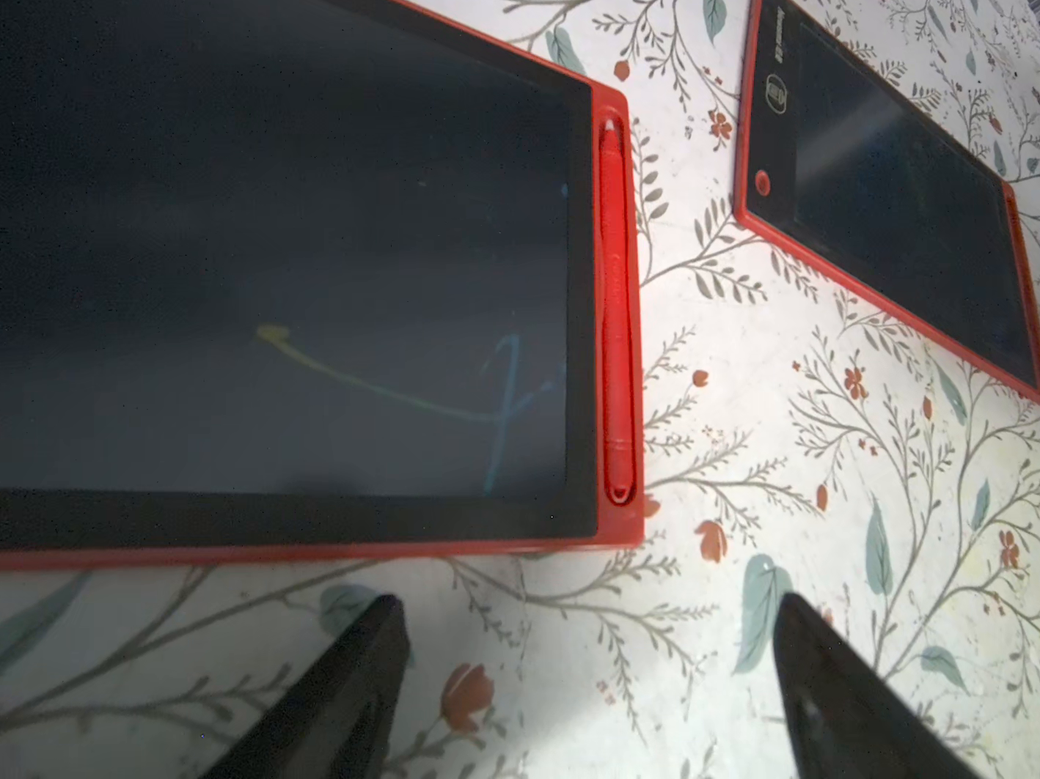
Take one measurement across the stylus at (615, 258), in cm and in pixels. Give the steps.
Real size: about 12.0 cm
Edges: (613, 120), (619, 503)
Apparent size = sqrt((619 - 613)^2 + (503 - 120)^2) = 383 px
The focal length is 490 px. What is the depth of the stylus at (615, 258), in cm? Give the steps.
Depth = focal length * real size / apparent size = 490 * 12.0 / 383 = 15.4 cm
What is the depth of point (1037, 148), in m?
0.379
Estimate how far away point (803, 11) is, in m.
0.257
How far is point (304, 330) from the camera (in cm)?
11.2
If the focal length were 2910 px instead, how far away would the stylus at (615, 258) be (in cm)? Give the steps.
Depth = focal length * real size / apparent size = 2910 * 12.0 / 383 = 91.2 cm
